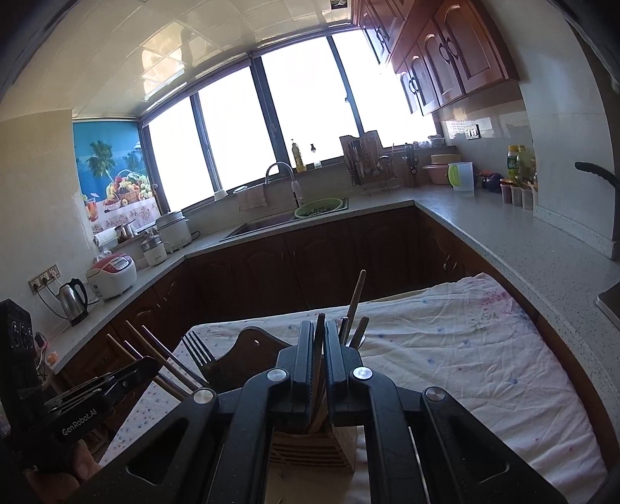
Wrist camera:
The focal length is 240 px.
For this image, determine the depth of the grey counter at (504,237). approx. 47.6 cm
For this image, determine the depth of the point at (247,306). approx. 148.6 cm
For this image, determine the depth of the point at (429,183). approx. 139.9 cm
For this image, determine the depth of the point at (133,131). approx. 157.0 cm
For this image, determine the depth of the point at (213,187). approx. 193.0 cm
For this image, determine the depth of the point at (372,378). approx. 7.0 cm
